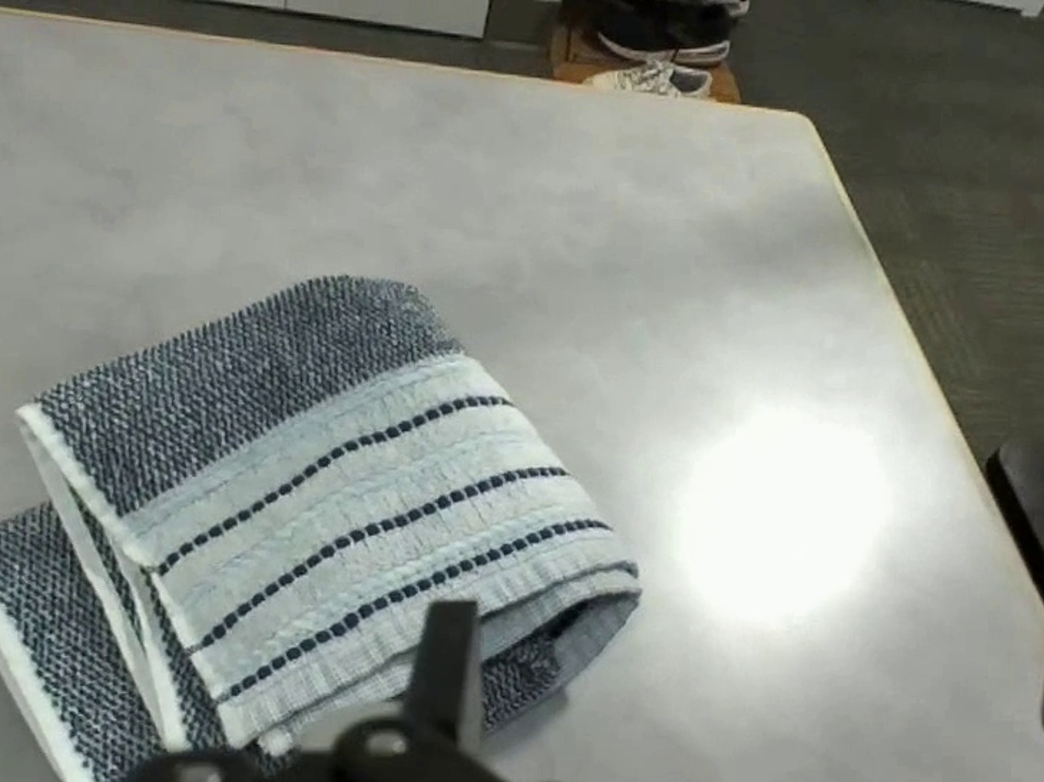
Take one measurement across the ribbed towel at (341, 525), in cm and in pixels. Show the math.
True size ≈ 17.3 cm
Edge pixels: (110, 626), (540, 440)
Size in the image = √((540 - 110)² + (626 - 440)²) = 469 px
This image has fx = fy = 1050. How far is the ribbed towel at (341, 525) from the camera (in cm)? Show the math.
Depth = focal length · true size / size in the image = 1050 · 17.3 / 469 = 38.7 cm
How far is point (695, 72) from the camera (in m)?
2.00
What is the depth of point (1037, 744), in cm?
48.1
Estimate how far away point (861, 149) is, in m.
2.36
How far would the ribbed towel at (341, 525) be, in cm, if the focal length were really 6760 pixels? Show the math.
Depth = focal length · true size / size in the image = 6760 · 17.3 / 469 = 249.4 cm
